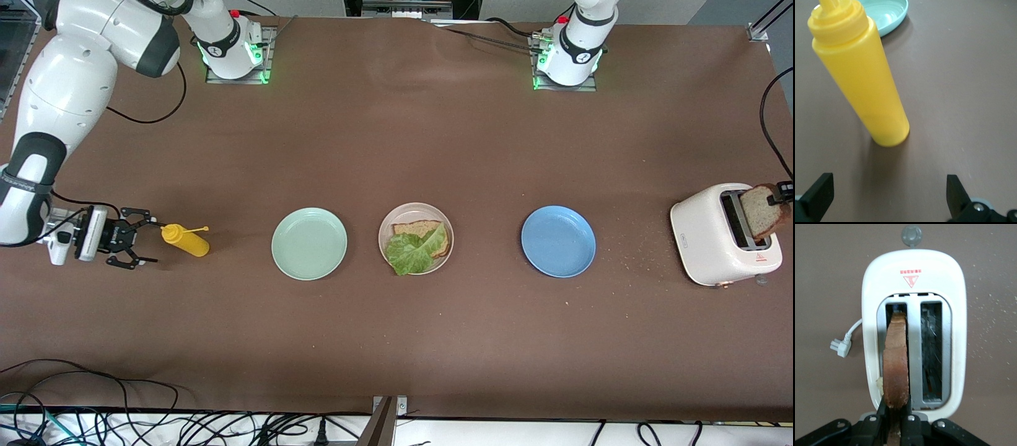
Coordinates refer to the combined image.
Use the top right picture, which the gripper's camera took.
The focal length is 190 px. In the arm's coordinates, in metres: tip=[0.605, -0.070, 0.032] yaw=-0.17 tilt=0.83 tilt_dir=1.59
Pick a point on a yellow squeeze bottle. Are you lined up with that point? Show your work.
Yellow squeeze bottle: pixel (861, 82)
Spot straight below the gripper: (900, 190)
Error right in the picture ≈ -0.005 m
Error up in the picture ≈ 0.047 m
Picture right, in the arm's axes = (cos(yaw), sin(yaw)) = (cos(-0.17), sin(-0.17)) = (0.986, -0.169)
Picture up, in the arm's axes = (-sin(yaw), cos(yaw)) = (0.169, 0.986)
Move = error right * picture right + error up * picture up = -0.005 * (0.986, -0.169) + 0.047 * (0.169, 0.986) = (0.003, 0.047) m
Goal = tip + move = (0.605, -0.070) + (0.003, 0.047) = (0.608, -0.023) m
Length of the move = sqrt(0.003^2 + 0.047^2) = 0.047 m
Lined up (within 0.02 m)? 0.047 >= 0.02, so no
